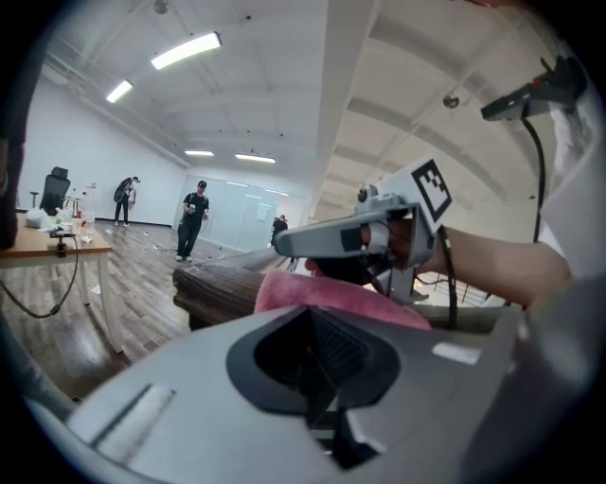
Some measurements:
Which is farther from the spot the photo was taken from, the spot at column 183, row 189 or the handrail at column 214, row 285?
It would be the spot at column 183, row 189.
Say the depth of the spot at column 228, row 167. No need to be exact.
It's roughly 4.5 metres from the lens.
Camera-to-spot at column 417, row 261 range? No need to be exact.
Roughly 0.1 metres from the viewpoint.
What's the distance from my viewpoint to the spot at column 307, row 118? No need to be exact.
The depth is 2.7 metres.
